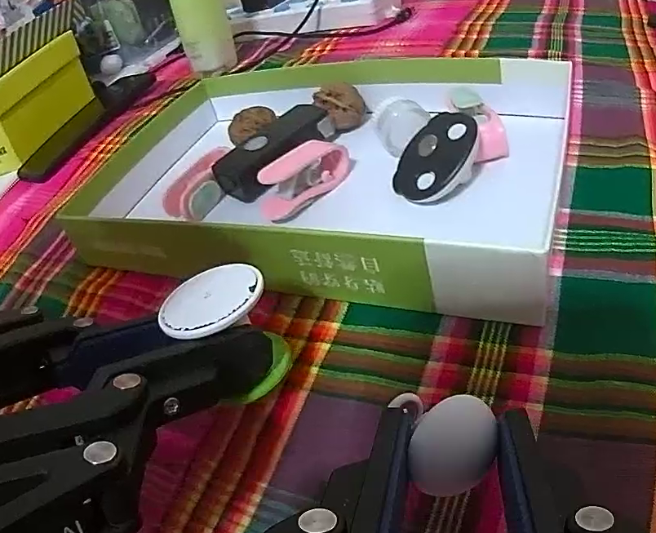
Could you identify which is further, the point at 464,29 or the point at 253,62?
the point at 253,62

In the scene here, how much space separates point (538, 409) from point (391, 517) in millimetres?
76

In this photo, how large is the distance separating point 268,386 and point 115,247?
0.422 ft

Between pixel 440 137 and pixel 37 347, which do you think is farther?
pixel 440 137

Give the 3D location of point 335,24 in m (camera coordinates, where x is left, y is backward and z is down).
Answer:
(0.003, -0.457, -0.237)

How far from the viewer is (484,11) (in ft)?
1.366

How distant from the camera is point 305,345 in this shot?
7.06 inches

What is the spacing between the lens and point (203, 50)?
0.428m

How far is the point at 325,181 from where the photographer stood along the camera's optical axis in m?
0.240

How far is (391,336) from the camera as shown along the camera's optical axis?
0.558 ft

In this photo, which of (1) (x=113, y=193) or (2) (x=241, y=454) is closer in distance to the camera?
(2) (x=241, y=454)

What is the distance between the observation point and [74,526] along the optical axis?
0.075 m

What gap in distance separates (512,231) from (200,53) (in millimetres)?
361

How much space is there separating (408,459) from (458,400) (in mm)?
18

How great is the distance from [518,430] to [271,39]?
0.485 metres

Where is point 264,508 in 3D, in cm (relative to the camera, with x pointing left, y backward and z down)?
(2.2, -13.9, 7.1)

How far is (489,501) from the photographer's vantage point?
120 mm

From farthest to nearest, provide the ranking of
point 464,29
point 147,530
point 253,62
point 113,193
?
point 253,62 → point 464,29 → point 113,193 → point 147,530

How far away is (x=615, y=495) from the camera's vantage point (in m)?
0.108

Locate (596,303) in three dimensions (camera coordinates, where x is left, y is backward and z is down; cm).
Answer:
(-9.1, -15.4, 1.2)

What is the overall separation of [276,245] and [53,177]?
327mm

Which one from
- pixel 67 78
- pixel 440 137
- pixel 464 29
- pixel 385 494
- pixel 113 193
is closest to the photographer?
pixel 385 494

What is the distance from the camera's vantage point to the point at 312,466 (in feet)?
0.475
